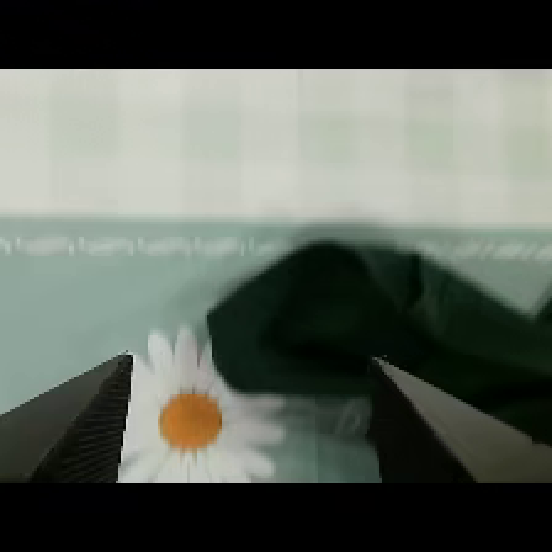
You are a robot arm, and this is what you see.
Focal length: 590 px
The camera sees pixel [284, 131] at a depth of 37 centimetres.
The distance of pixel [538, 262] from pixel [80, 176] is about 31 centimetres.
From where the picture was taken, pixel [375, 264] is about 38 centimetres away.
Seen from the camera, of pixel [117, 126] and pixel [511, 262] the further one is pixel [511, 262].
